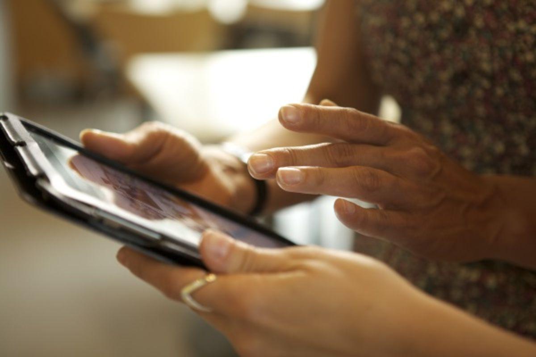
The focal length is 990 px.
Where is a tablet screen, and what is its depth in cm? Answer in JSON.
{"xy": [142, 198], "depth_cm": 55.1}
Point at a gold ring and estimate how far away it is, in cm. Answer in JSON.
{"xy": [193, 289], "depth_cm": 48.6}
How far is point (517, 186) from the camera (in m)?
0.61
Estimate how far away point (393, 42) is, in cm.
67.6
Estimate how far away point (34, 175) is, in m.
0.47
